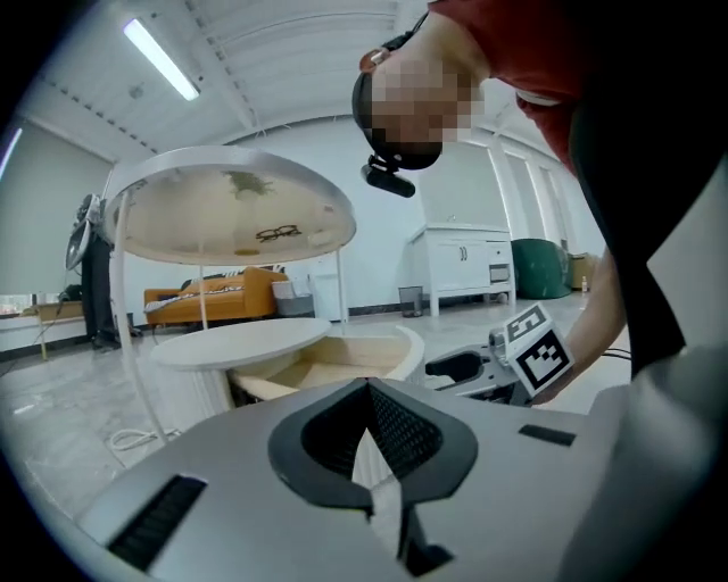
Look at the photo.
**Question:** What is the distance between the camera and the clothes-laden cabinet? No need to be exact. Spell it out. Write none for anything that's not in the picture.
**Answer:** none

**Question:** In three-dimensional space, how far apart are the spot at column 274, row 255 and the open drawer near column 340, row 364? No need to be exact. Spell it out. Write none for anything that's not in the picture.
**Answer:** Forty-five centimetres.

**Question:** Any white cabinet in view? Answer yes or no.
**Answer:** Yes.

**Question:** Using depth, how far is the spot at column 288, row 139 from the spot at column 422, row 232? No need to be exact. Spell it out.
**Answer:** Two hundred twenty-nine centimetres.

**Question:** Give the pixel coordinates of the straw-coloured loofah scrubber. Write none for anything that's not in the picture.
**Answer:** none

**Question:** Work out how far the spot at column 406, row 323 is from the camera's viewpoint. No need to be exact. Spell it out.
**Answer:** One hundred twenty-nine centimetres.

